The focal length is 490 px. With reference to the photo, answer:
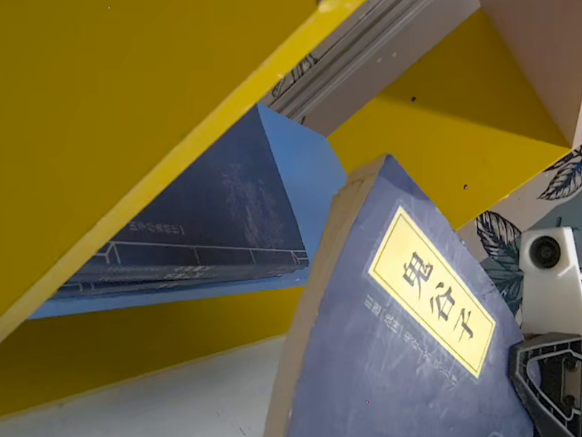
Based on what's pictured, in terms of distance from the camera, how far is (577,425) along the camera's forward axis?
259mm

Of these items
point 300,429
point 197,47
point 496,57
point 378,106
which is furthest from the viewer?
point 378,106

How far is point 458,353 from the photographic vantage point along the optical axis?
207mm

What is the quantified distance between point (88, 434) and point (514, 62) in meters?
0.562

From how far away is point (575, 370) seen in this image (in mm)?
273

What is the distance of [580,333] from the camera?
0.297 meters

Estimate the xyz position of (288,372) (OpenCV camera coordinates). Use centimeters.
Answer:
(0.0, 4.4, 14.8)

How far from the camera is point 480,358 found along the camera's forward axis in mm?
219

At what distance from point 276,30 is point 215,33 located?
21 mm

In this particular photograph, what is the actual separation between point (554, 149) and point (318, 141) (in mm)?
292

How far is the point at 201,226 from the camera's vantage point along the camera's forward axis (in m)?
0.276

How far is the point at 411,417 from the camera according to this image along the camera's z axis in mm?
178

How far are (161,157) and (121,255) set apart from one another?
0.070 meters

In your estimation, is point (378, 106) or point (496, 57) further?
point (378, 106)

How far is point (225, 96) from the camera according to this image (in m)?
0.157

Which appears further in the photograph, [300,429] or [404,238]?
[404,238]

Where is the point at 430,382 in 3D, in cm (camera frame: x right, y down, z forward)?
(5.8, 6.3, 18.9)

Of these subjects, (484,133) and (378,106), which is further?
(378,106)

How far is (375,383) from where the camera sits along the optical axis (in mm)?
167

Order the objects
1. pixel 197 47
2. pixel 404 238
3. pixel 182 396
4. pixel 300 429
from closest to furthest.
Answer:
1. pixel 300 429
2. pixel 197 47
3. pixel 404 238
4. pixel 182 396

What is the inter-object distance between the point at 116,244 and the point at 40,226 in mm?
32

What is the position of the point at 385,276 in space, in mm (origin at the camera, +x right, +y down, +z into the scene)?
(36, 20, 178)
